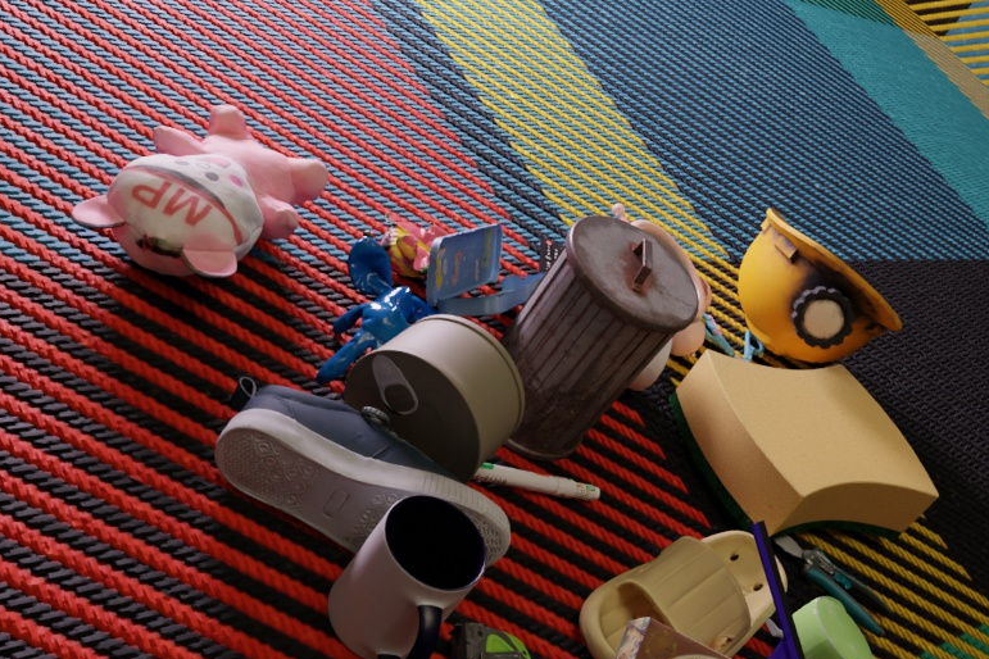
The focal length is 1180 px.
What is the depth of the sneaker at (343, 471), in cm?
89.3
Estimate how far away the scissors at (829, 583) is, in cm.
116.9
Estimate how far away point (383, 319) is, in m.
0.997
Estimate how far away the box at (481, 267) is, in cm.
111.4
